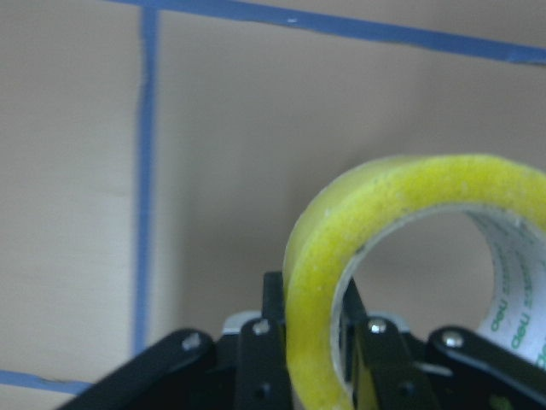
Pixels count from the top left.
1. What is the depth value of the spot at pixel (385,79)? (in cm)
Its depth is about 20.5 cm.
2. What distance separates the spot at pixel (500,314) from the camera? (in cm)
17.7 cm, roughly.
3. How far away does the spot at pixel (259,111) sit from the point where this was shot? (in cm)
About 20.8 cm.
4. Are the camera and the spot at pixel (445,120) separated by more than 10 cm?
yep
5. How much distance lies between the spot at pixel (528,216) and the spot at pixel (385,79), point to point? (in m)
0.107 m or so.
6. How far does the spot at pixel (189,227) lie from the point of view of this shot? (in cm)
21.9 cm.
